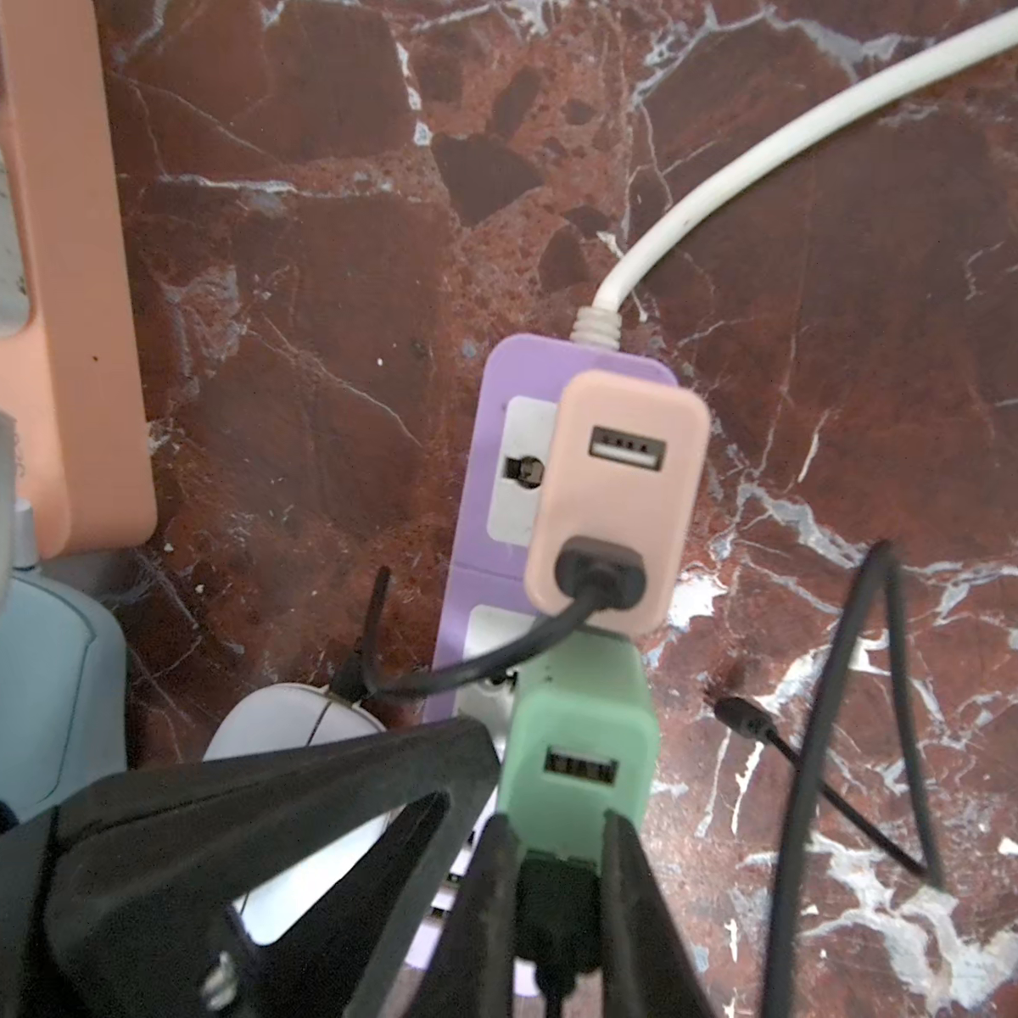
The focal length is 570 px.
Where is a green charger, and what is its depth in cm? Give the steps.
Position in the image: (581, 751)
Endpoints: (508, 737), (655, 759)
Apparent size = √((655 - 508)² + (759 - 737)²) = 149 px
True size ≈ 2.3 cm
Depth = focal length × true size / apparent size = 570 × 2.3 / 149 = 8.8 cm
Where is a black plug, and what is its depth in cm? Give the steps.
Position in the image: (592, 563)
Endpoints: (556, 559), (645, 587)
Apparent size = √((645 - 556)² + (587 - 559)²) = 93 px
True size ≈ 1.5 cm
Depth = focal length × true size / apparent size = 570 × 1.5 / 93 = 9.2 cm
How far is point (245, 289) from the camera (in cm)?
17.4
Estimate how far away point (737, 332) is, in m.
0.165
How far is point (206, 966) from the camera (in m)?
0.090
